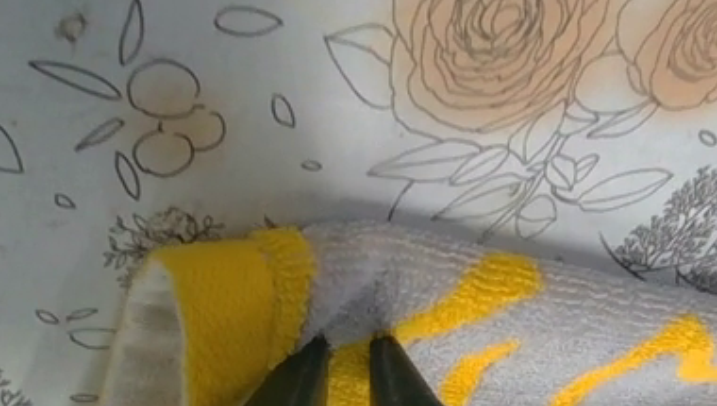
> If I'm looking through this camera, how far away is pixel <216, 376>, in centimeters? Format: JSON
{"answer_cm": 12.4}
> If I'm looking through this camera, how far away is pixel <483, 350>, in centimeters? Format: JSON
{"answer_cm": 15.9}
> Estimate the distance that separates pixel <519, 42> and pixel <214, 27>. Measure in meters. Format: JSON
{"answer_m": 0.047}
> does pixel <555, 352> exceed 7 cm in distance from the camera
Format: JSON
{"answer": true}
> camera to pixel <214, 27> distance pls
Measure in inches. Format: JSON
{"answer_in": 4.2}
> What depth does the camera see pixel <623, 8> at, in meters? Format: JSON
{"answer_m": 0.129}
